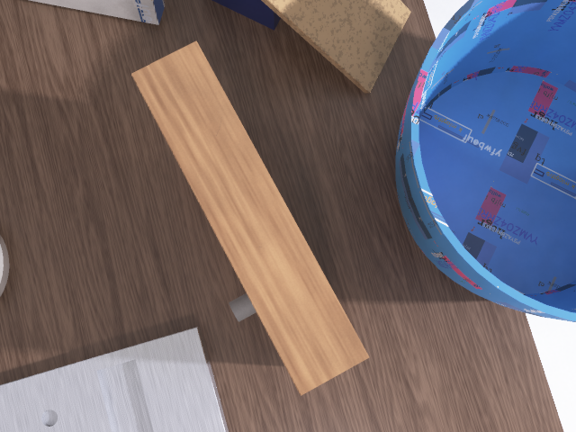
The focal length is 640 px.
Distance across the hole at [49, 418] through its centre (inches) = 0.5
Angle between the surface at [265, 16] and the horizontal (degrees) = 90
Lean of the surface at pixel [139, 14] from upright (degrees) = 11
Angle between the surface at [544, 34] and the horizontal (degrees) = 82
